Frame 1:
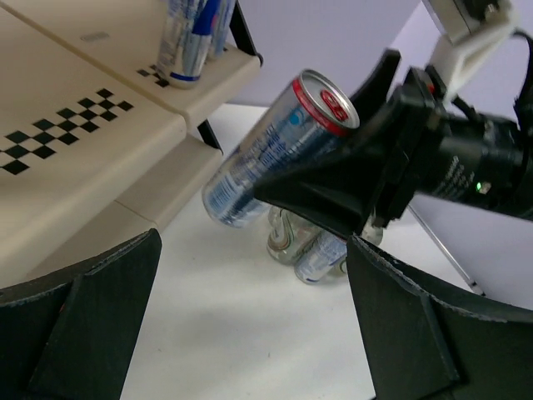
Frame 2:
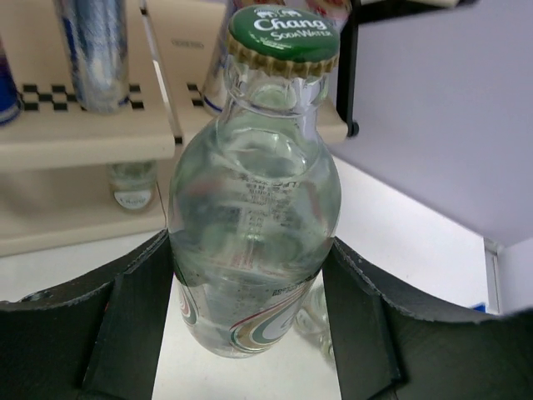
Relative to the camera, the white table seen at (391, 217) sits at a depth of 72.7 cm.
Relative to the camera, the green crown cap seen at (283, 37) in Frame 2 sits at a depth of 7.5 cm.
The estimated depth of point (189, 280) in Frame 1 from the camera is 48.0 cm.
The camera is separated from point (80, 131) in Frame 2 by 30.9 cm.
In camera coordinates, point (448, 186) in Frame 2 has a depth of 72.6 cm.
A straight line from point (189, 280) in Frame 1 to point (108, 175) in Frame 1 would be 25.8 cm long.
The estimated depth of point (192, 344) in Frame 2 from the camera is 46.7 cm.
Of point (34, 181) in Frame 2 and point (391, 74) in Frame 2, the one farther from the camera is point (391, 74) in Frame 2.
